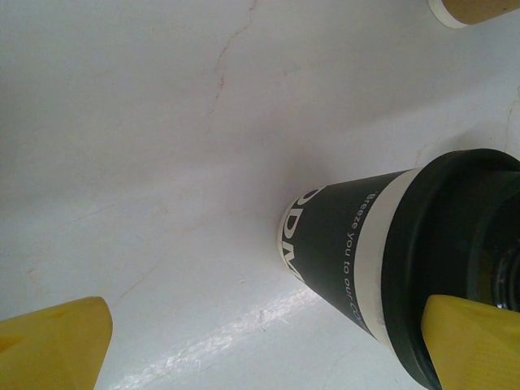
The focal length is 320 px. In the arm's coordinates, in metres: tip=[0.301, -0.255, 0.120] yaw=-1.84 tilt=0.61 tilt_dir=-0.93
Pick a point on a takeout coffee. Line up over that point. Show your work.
Takeout coffee: at (348, 244)
Where the gripper would land: (196, 258)
Gap right in the picture ≈ 0.041 m
Gap up in the picture ≈ 0.017 m
Picture right, in the arm's axes = (cos(yaw), sin(yaw)) = (cos(-1.84), sin(-1.84)) = (-0.266, -0.964)
Picture up, in the arm's axes = (-sin(yaw), cos(yaw)) = (0.964, -0.266)
Move = gap right × picture right + gap up × picture up = 0.041 × (-0.266, -0.964) + 0.017 × (0.964, -0.266) = (0.005, -0.044) m
Target = tip + move = (0.301, -0.255) + (0.005, -0.044) = (0.306, -0.299) m
Length of the move = √(0.005² + (-0.044)²) = 0.044 m
Lined up to begin with (within 0.02 m)? 0.044 ≥ 0.02, so no
